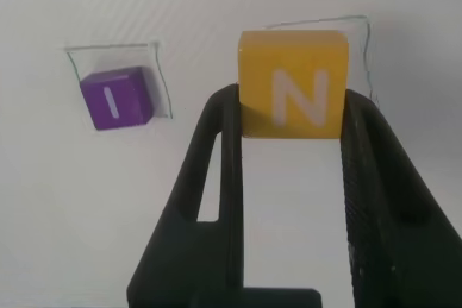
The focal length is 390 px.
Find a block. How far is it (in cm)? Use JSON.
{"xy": [292, 61], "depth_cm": 10.9}
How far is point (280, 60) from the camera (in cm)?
10.9
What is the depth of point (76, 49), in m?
0.209
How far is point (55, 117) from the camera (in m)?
0.228
